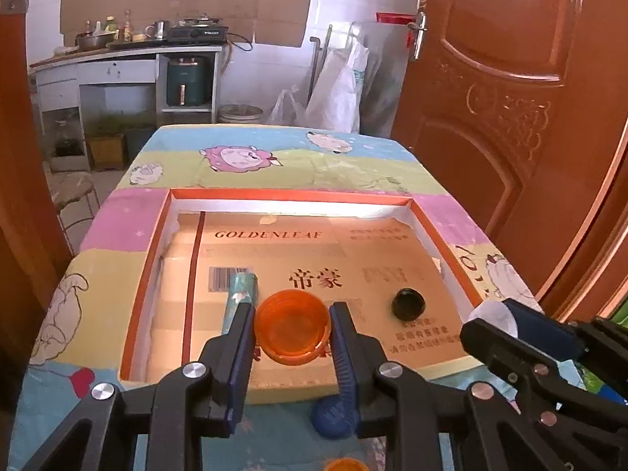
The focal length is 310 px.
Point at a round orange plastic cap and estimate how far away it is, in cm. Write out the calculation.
Location: (292, 321)
Edges: (292, 289), (292, 365)
Size in pixels = 365 - 289 = 76 px
Actual size ≈ 3.0 cm
Distance = focal length * actual size / size in pixels = 310 * 3.0 / 76 = 12.2 cm
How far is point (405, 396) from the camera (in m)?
0.067
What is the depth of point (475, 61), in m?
0.638
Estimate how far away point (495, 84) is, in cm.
58.6
